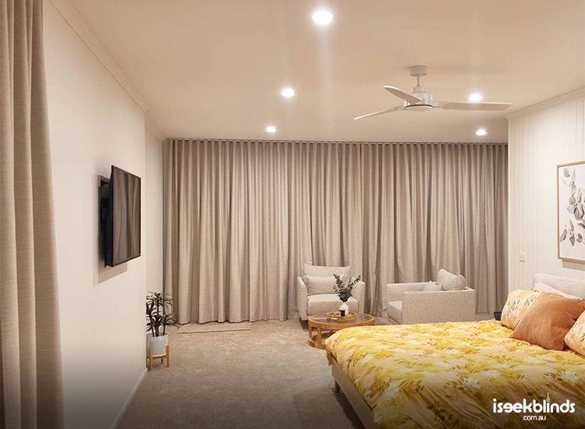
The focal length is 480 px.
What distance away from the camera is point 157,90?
4.23 m

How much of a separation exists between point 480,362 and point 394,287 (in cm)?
315

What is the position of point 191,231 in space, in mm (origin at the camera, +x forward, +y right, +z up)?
(6988, -1479, -246)

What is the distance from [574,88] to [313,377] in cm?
354

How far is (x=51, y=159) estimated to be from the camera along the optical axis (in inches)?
90.4

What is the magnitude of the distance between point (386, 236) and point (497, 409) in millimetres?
4667

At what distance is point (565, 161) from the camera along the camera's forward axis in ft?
14.6

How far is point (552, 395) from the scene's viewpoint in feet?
9.41

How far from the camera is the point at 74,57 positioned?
2654 millimetres

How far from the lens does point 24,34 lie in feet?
5.82

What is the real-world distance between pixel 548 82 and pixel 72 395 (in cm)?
418

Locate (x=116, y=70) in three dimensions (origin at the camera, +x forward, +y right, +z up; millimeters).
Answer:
(3533, -1302, 1066)

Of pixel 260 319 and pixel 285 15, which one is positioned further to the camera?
pixel 260 319

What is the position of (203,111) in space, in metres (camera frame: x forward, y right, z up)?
(5.06, -0.95, 1.10)

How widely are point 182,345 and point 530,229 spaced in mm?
4119

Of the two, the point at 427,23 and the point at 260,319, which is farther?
the point at 260,319

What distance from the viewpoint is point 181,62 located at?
3451 mm

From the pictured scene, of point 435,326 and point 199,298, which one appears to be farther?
point 199,298

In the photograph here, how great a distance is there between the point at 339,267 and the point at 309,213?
94cm

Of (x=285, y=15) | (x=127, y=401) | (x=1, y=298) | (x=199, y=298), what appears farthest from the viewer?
(x=199, y=298)

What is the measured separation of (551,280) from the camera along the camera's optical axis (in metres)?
4.35

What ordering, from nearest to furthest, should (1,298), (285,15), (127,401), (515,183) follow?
1. (1,298)
2. (285,15)
3. (127,401)
4. (515,183)

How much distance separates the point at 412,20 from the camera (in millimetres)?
2723
